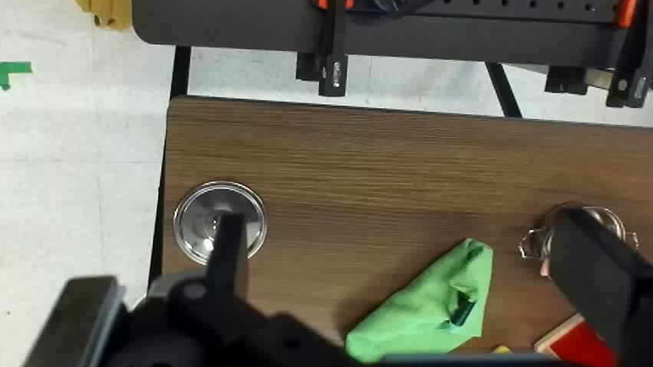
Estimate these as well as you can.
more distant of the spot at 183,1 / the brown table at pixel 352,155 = brown table at pixel 352,155
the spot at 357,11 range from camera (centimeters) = 53
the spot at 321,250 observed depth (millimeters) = 624
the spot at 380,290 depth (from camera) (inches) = 26
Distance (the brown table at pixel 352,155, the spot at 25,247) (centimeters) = 104
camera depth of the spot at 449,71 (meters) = 1.33
